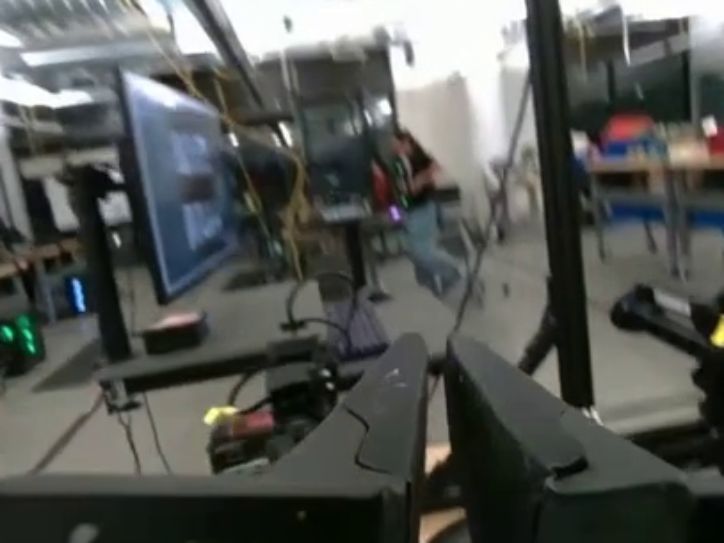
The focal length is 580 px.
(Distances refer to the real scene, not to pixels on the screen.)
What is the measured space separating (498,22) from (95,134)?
3989 mm

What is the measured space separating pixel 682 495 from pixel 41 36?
5795 mm

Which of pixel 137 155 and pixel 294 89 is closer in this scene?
pixel 137 155

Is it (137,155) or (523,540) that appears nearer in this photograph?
(523,540)

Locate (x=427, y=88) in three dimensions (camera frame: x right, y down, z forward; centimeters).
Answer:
(61.4, -170.6, 532.9)

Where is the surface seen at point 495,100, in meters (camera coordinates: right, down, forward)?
(1.254, -1.606, 5.356)

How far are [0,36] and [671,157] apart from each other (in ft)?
17.749

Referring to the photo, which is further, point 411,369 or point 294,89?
point 294,89

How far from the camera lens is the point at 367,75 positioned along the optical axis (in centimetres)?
533.7

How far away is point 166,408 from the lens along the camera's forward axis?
3373 millimetres

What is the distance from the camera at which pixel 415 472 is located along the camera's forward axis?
0.068m

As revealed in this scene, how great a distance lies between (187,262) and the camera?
3.965 ft

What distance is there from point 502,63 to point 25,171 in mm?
4636

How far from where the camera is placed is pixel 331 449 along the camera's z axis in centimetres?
6.5

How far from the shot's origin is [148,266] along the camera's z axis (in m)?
1.091

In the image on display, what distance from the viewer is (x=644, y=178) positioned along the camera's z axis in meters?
4.572

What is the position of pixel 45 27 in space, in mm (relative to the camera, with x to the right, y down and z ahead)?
(-2548, -1964, 4666)

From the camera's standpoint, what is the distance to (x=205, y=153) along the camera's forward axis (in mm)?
1440

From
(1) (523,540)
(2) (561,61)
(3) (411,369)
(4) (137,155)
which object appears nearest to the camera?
(1) (523,540)

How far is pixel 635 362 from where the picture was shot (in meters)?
3.047

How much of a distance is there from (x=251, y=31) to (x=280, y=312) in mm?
4481

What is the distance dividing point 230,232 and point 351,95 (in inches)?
161.82

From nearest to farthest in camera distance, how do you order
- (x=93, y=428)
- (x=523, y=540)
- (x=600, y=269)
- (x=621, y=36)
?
(x=523, y=540) → (x=93, y=428) → (x=600, y=269) → (x=621, y=36)
